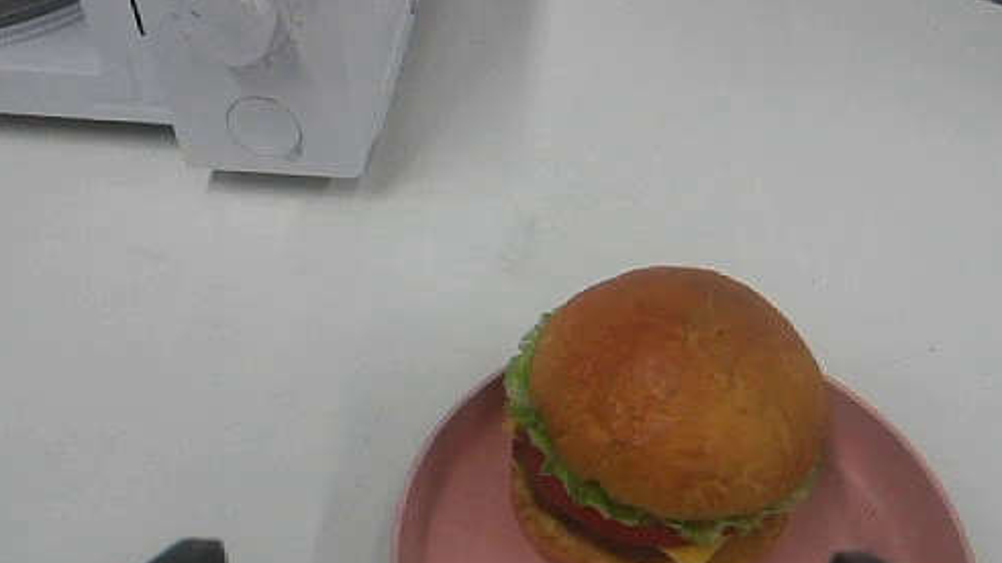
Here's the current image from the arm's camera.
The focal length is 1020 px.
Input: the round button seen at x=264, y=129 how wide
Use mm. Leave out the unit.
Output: 34
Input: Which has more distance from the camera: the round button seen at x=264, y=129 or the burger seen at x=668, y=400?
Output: round button
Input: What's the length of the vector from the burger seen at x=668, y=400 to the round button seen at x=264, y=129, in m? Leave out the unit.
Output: 0.275
